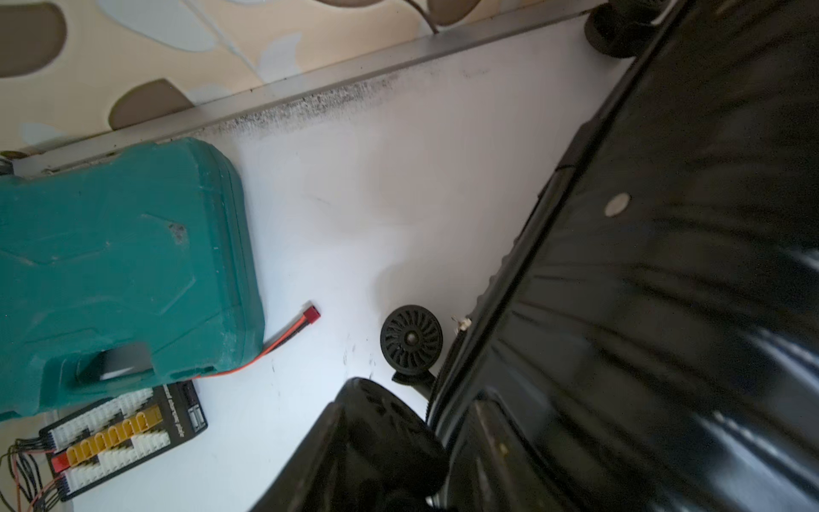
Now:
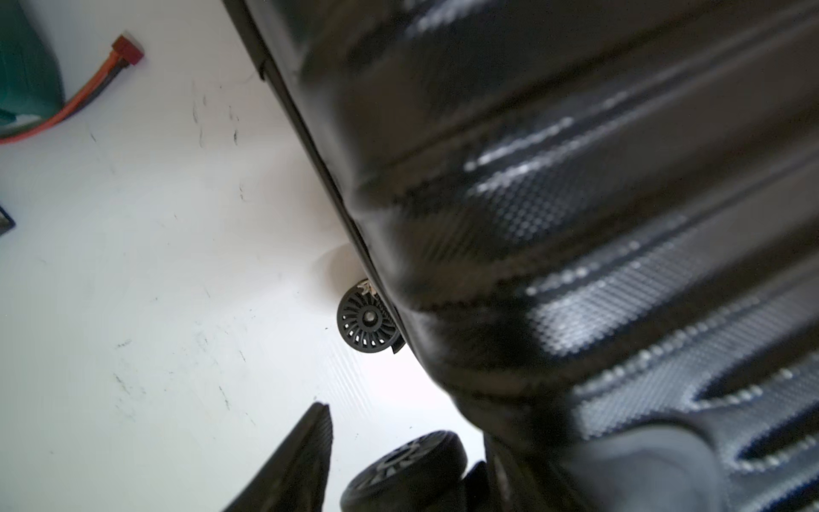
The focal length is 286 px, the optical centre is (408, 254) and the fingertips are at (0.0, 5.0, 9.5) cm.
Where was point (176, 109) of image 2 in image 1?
[332, 352]
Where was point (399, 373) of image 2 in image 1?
out of view
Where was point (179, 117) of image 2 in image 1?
[332, 359]
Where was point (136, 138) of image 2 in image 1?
[300, 373]
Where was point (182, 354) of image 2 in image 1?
out of view
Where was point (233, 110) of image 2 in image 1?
[372, 357]
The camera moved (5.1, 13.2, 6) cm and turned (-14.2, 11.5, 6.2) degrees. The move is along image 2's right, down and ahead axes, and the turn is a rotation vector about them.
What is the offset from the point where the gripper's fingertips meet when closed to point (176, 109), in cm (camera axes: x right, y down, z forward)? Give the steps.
Match in image 1: (332, 352)
Lens distortion: small, but non-square pixels can throw off triangulation
Estimated depth ≈ 21.2 cm
Right of the camera ≈ -17.2 cm
Down from the camera ≈ -10.1 cm
Offset = (right, down, depth) − fingertips = (-17.2, -10.1, 21.2) − (0.0, 5.0, 9.5) = (-17.2, -15.1, 11.7) cm
If I closed now, would that point be between the fingertips? no
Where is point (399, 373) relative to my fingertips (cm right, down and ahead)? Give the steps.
Match in image 1: out of view, so can't triangulate
Estimated depth ≈ 27.9 cm
Right of the camera ≈ -0.9 cm
Down from the camera ≈ 10.9 cm
Offset = (right, down, depth) − fingertips = (-0.9, 10.9, 27.9) − (0.0, 5.0, 9.5) = (-0.9, 5.9, 18.4) cm
If I closed now, would that point be between the fingertips? no
